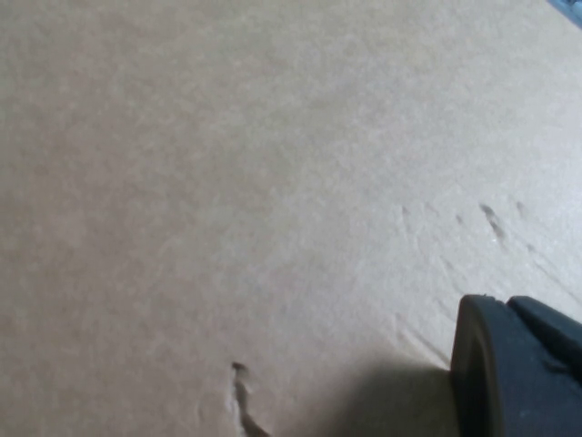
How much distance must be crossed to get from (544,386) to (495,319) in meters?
0.022

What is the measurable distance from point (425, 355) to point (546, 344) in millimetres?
32

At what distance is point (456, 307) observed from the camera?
0.432 feet

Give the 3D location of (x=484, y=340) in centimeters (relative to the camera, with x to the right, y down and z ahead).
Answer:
(3.4, 2.0, 9.5)

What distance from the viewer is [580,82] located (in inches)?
8.14

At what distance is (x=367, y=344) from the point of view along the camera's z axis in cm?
12.0

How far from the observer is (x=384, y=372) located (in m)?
0.118

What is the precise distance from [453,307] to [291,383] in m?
0.045

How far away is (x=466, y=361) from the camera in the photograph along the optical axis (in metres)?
0.106

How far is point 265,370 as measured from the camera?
11.4 cm

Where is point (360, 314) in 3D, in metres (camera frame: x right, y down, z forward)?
(0.017, 0.020, 0.124)

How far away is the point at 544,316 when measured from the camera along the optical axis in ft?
0.340

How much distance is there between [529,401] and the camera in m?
0.076

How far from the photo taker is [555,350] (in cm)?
9.2

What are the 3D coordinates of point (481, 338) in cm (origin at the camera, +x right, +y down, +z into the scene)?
(3.4, 2.0, 9.7)
